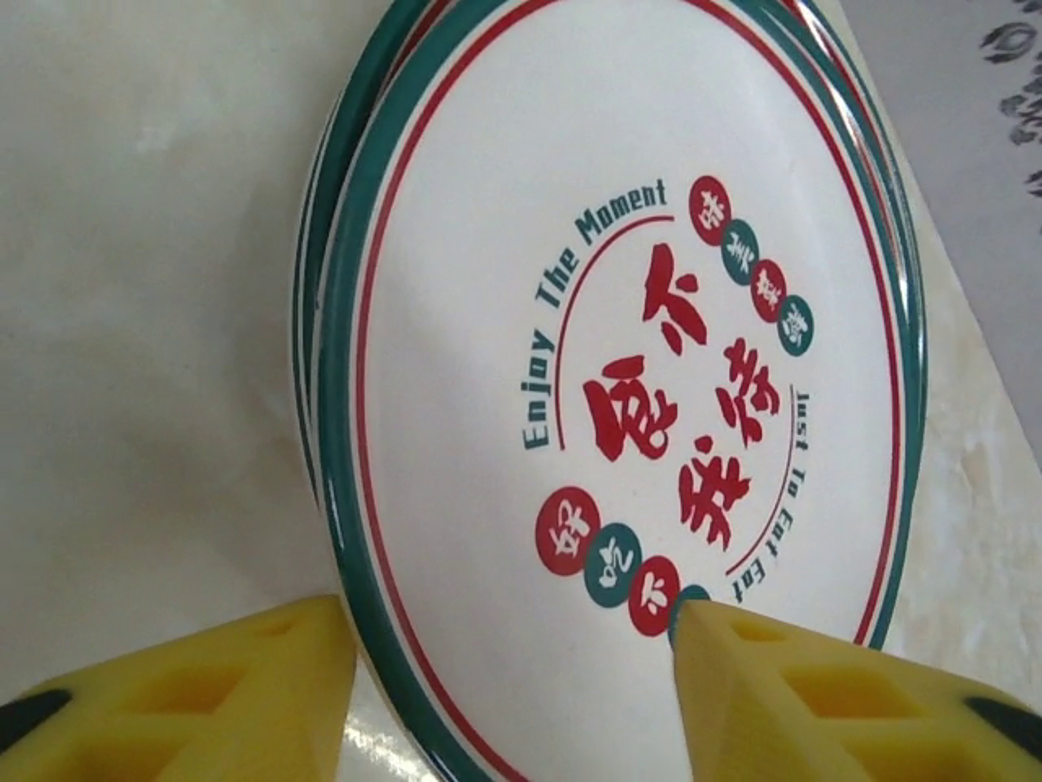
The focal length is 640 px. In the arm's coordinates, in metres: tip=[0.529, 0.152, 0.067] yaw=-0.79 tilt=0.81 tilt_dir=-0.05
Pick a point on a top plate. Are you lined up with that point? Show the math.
Top plate: pixel (652, 326)
Spot straight below the gripper: (455, 606)
Offset right in the picture ≈ 0.051 m
Offset up in the picture ≈ 0.052 m
Picture right, in the arm's axes = (cos(yaw), sin(yaw)) = (cos(-0.79), sin(-0.79)) = (0.704, -0.710)
Picture up, in the arm's axes = (-sin(yaw), cos(yaw)) = (0.710, 0.704)
Move = offset right × picture right + offset up × picture up = 0.051 × (0.704, -0.710) + 0.052 × (0.710, 0.704) = (0.073, 0.000) m
New position = tip + move = (0.529, 0.152) + (0.073, 0.000) = (0.602, 0.152) m
Distance to move = √(0.073² + 0.000²) = 0.073 m
Lined up (within 0.02 m)? 0.073 ≥ 0.02, so no
